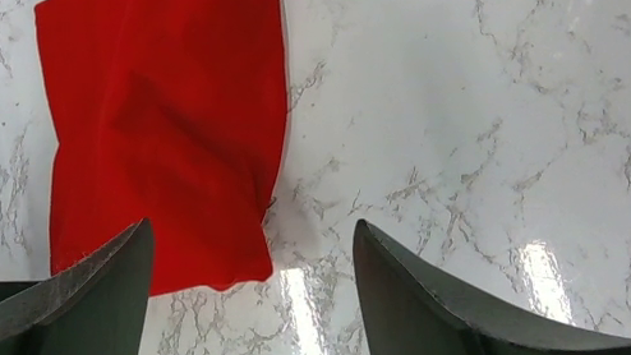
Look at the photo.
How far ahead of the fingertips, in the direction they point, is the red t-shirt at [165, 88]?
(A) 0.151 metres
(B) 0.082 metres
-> (A)
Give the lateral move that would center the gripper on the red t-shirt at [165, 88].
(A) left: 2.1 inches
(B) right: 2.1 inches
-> (A)
